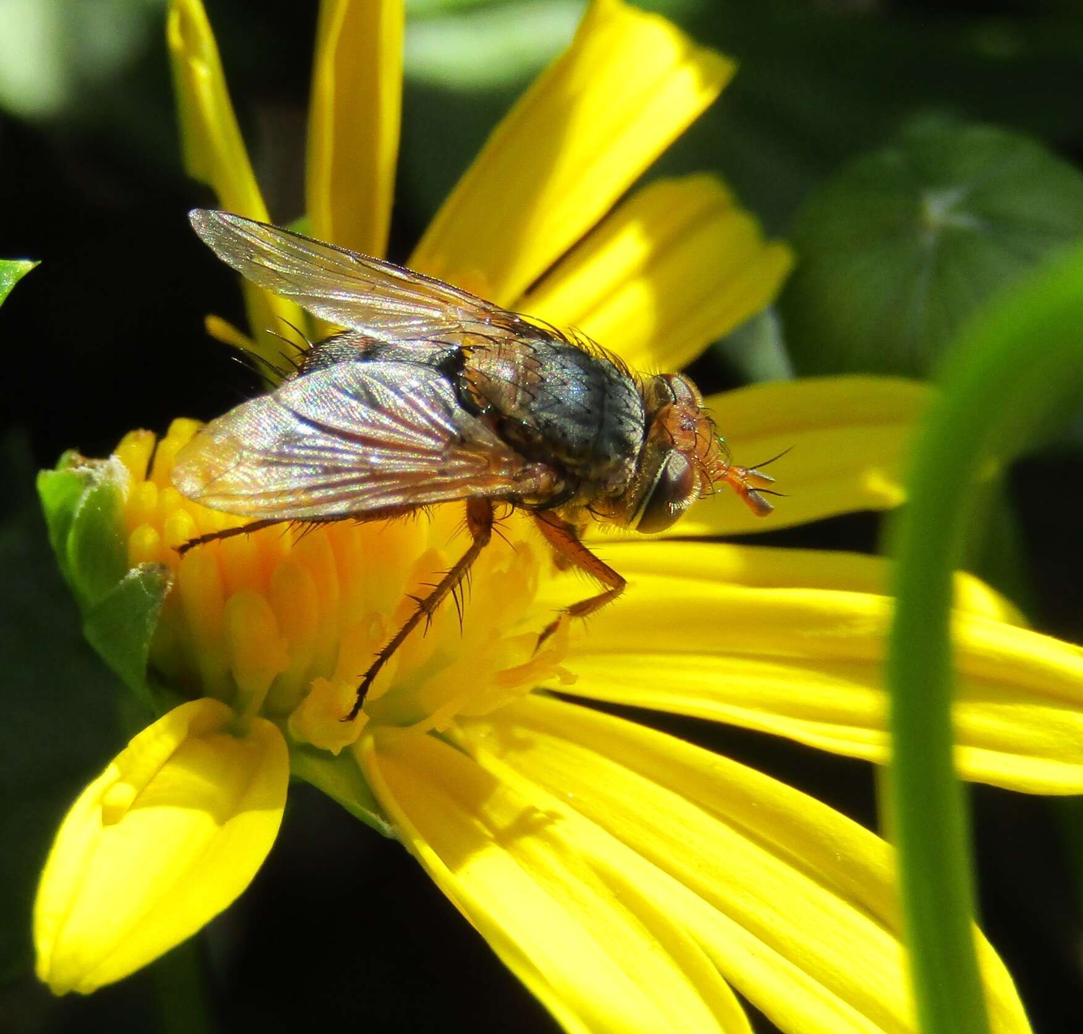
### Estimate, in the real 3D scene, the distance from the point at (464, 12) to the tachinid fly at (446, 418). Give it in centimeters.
2.0 cm

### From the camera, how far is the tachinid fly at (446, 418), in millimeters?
48 mm

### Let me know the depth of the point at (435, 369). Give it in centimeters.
4.9 cm

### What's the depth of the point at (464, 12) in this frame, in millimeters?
64 mm

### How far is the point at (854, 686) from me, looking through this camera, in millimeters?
51 mm

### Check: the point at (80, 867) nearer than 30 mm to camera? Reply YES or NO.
NO

